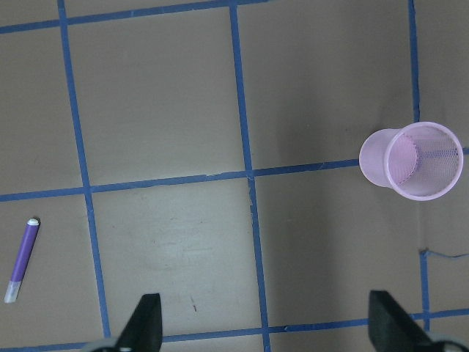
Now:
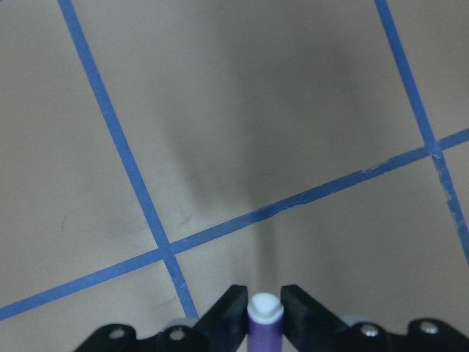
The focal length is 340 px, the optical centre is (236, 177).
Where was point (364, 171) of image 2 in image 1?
[207, 175]
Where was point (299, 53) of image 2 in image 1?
[186, 100]
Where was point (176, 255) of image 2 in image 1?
[93, 194]
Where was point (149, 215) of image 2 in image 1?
[82, 167]
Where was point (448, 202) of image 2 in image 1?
[250, 206]
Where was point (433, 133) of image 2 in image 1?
[251, 165]
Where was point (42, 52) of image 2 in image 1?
[46, 63]
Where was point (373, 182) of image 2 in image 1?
[210, 183]
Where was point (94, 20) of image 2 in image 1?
[78, 53]
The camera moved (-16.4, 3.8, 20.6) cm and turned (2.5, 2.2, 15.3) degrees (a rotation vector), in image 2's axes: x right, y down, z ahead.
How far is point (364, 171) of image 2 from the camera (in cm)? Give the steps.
In image 1: (207, 175)
Lens distortion: small
With the camera's turn undone = (207, 175) rotated by (-2.5, -2.2, -15.3) degrees = (196, 199)
Parallax in x = 196 - 364 = -168 px
Pixels from centre = 196 - 236 = -40 px
Depth = (focal length · move right - pixels from centre · move ahead) / parallax = (340 · (-16.4) - (-40) · 20.6) / (-168) = (-5576 - (-824)) / (-168) = -4752 / (-168) = 28.3 cm
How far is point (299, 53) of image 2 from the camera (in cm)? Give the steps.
In image 1: (186, 100)
Lens distortion: small
With the camera's turn undone = (186, 100) rotated by (-2.5, -2.2, -15.3) degrees = (157, 132)
Parallax in x = 157 - 299 = -142 px
Pixels from centre = 157 - 236 = -79 px
Depth = (focal length · move right - pixels from centre · move ahead) / parallax = (340 · (-16.4) - (-79) · 20.6) / (-142) = (-5576 - (-1627.4)) / (-142) = -3948.6 / (-142) = 27.8 cm
